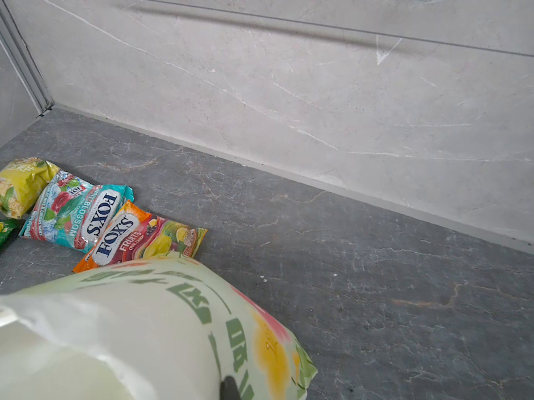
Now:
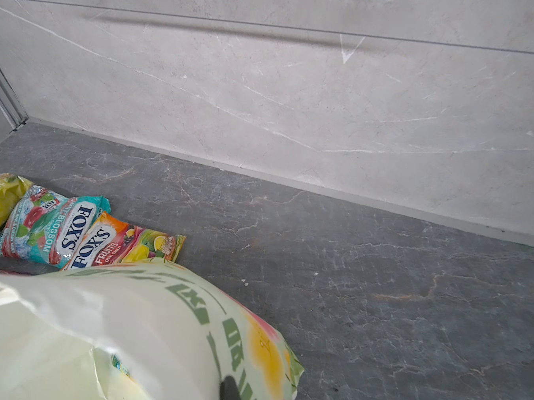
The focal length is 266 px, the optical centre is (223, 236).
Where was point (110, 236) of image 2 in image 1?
[134, 225]
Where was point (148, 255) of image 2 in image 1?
[170, 246]
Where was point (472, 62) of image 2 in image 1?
[514, 69]
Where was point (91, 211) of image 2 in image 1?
[116, 199]
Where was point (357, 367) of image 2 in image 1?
[373, 370]
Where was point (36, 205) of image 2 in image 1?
[62, 190]
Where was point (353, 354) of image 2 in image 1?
[370, 357]
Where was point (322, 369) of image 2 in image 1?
[337, 368]
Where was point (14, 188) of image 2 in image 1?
[42, 173]
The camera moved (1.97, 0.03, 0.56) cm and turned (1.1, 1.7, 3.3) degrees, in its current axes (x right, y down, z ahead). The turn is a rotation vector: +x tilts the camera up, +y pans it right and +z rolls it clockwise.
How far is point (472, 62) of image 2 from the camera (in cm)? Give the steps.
Same point in image 1: (514, 69)
Lens distortion: small, but non-square pixels can throw off triangulation
Depth by eye ≈ 31.0 cm
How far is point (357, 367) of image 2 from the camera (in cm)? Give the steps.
Same point in image 1: (373, 370)
Lens distortion: small, but non-square pixels can throw off triangulation
Depth by eye ≈ 32.2 cm
